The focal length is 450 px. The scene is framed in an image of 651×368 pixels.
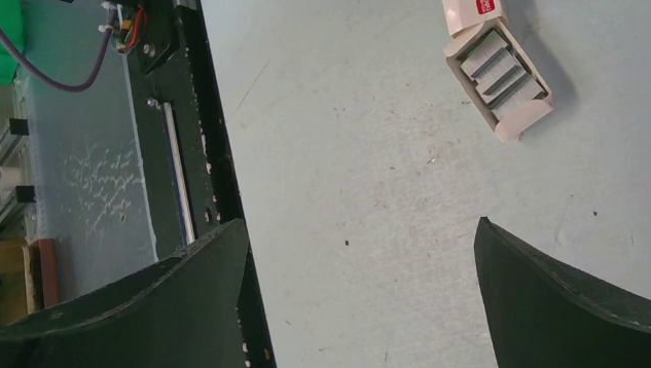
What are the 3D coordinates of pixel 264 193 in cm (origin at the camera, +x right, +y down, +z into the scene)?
(-4.9, 0.8, 37.2)

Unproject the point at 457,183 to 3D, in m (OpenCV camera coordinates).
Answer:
(0.076, 0.000, 0.251)

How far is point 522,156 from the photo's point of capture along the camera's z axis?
225 millimetres

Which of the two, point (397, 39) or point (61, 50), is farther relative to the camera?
point (61, 50)

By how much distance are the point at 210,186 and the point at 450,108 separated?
0.251 meters

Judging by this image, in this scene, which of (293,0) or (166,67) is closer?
(293,0)

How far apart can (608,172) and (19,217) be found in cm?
90.4

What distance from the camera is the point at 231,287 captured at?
0.442 feet

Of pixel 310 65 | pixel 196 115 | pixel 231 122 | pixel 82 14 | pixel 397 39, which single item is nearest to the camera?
pixel 397 39

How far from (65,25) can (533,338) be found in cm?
78.2

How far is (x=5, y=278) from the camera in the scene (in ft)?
2.439

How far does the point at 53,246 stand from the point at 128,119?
303 mm

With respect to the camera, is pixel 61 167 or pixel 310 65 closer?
pixel 310 65

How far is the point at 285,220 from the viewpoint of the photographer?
0.354m

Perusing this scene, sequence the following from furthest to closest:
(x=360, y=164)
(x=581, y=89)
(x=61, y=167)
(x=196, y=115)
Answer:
(x=61, y=167), (x=196, y=115), (x=360, y=164), (x=581, y=89)

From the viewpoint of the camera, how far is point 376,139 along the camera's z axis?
0.291m

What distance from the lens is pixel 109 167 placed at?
0.573 metres

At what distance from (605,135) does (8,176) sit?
0.972m

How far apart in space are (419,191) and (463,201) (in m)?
0.030

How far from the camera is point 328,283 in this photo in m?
0.322

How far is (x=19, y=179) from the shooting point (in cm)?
84.1

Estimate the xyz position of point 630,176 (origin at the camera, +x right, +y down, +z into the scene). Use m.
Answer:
(0.140, -0.004, 0.190)

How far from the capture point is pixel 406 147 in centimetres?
27.5
